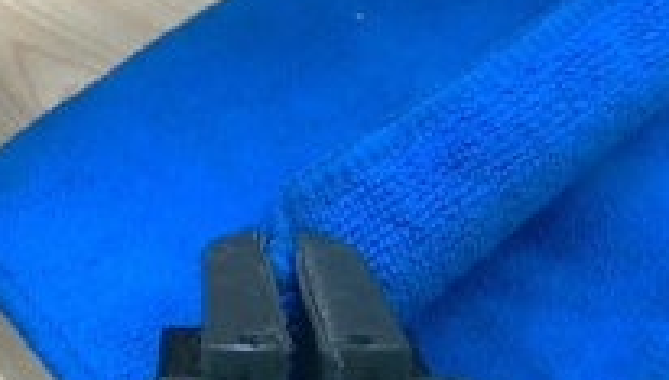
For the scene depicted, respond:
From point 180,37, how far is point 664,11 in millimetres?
120

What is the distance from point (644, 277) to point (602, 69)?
4.4 cm

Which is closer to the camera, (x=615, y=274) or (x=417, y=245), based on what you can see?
(x=417, y=245)

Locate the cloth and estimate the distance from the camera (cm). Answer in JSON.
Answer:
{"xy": [566, 99], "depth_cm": 15.0}

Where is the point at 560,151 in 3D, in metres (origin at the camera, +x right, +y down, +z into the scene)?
(0.043, -0.007, 0.147)

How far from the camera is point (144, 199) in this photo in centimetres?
16.8

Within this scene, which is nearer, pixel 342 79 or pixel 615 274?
pixel 615 274

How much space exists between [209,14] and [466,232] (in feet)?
0.379

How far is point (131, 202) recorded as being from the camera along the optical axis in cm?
16.7

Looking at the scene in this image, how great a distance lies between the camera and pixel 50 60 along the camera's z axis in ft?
0.693

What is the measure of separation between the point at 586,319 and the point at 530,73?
0.051 metres

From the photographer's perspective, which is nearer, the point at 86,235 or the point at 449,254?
the point at 449,254

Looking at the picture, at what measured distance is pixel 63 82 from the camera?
20.4 centimetres

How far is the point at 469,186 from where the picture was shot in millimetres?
132

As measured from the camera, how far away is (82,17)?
223 mm

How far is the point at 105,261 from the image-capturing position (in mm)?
156

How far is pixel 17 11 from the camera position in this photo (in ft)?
0.740

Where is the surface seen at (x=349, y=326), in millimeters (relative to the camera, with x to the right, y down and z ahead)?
(1, 16, 80)
